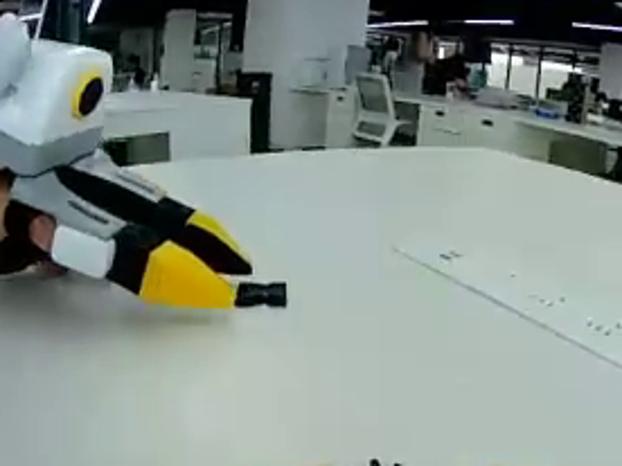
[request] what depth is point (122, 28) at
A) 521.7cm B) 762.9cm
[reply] A
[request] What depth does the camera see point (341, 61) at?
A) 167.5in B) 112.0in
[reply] A
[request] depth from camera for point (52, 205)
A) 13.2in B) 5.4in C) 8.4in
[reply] C
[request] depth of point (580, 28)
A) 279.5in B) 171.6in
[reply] B
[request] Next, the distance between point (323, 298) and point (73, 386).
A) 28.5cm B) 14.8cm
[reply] B
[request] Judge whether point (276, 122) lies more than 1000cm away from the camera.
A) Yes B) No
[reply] B
